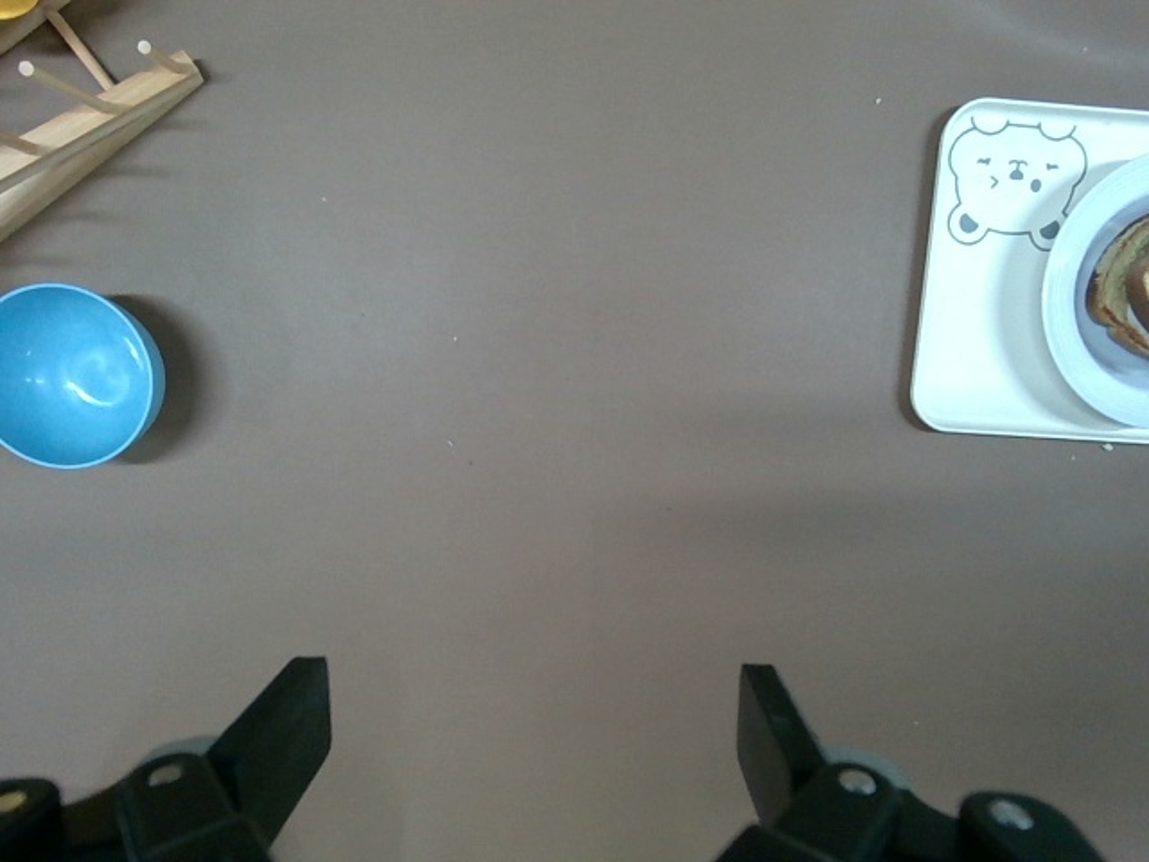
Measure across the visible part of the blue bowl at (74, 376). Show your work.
Physical size ≈ 13.4 cm
Opposite edges: (82, 288), (82, 467)
Size in the image = 467 - 288 = 179 px
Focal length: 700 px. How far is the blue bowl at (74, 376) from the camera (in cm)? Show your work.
Depth = focal length × physical size / size in the image = 700 × 13.4 / 179 = 52.4 cm
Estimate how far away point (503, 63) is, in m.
0.540
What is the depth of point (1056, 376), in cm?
58.4
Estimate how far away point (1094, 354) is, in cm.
56.4
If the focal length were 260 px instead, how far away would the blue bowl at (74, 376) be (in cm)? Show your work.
Depth = focal length × physical size / size in the image = 260 × 13.4 / 179 = 19.5 cm
